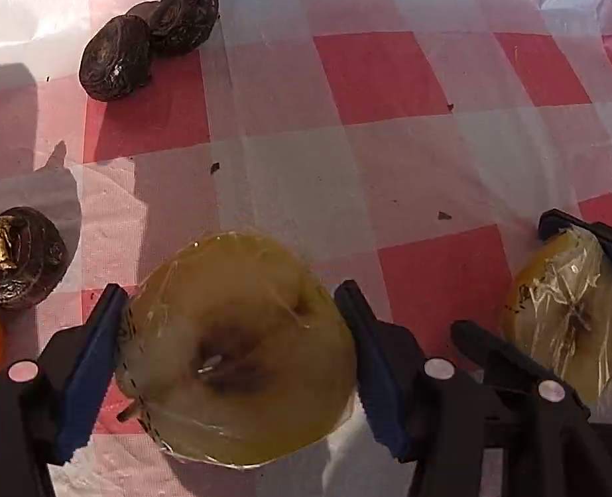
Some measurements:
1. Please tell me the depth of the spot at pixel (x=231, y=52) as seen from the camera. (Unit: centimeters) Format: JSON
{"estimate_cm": 17}
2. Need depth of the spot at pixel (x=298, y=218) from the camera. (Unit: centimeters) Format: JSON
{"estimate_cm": 15}
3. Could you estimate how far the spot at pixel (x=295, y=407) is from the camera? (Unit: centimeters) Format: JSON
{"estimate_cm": 10}
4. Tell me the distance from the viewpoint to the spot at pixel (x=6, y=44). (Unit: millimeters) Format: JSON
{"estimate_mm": 146}
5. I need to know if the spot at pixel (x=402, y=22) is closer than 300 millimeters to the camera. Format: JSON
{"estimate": true}
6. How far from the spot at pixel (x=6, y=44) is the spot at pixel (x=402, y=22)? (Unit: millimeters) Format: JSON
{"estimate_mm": 211}
